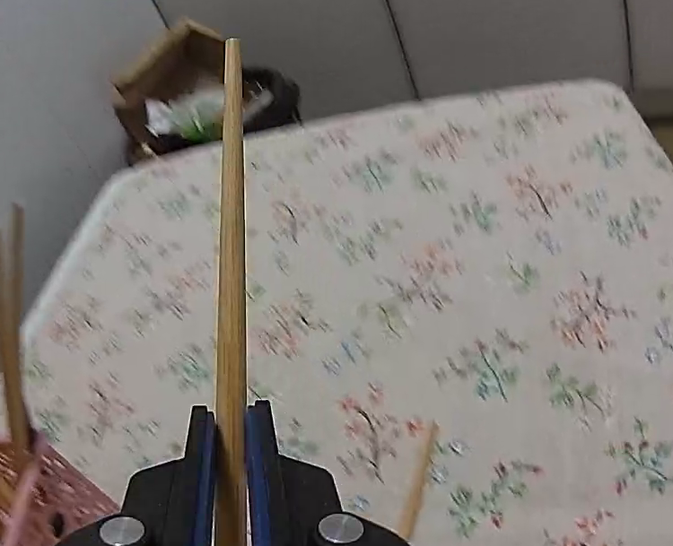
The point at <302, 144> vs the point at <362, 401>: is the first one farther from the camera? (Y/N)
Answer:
Y
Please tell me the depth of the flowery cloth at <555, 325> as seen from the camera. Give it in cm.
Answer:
32.1
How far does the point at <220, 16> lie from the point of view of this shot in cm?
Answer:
88.9
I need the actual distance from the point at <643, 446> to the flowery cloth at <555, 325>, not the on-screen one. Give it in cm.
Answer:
9.6
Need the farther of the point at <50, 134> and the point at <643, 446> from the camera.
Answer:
point at <50, 134>
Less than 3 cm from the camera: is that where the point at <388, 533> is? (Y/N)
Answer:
N
